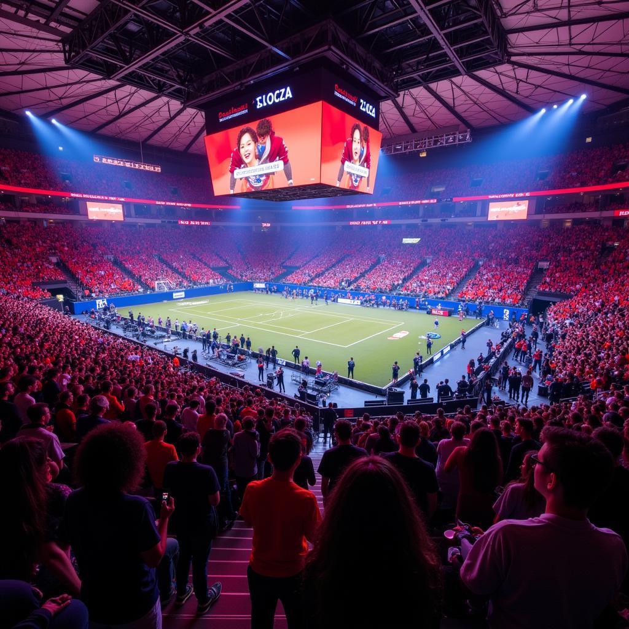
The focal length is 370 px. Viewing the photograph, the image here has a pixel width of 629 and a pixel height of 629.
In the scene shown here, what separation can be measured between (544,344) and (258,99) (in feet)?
79.6

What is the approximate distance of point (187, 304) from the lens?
44.6 meters

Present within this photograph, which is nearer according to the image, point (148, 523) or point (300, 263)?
point (148, 523)

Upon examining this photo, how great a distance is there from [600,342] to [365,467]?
68.5ft

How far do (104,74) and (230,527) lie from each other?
23.4 metres

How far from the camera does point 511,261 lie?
135 ft

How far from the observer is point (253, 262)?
212ft

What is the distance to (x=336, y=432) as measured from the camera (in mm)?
4863

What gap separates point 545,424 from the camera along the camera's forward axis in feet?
23.2

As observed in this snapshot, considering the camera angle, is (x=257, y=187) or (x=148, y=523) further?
(x=257, y=187)

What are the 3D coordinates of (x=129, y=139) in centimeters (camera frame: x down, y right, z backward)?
(-2343, -2474, -4941)

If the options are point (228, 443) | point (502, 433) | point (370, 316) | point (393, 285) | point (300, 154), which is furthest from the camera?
point (393, 285)

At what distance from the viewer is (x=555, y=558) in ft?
6.27

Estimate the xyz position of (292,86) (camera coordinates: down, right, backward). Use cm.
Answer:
(-1049, -100, -1700)

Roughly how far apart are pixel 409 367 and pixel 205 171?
5453 cm

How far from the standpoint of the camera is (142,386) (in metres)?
11.3

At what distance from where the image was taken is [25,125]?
137 feet

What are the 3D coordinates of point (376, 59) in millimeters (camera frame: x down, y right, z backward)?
(-12811, 3099, -18562)

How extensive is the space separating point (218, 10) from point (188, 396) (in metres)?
13.8

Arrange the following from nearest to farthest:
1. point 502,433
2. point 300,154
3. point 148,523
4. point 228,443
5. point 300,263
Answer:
point 148,523 < point 228,443 < point 502,433 < point 300,154 < point 300,263

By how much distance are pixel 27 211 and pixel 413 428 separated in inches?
2029

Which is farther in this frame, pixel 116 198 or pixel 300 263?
pixel 300 263

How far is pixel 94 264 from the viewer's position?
145 feet
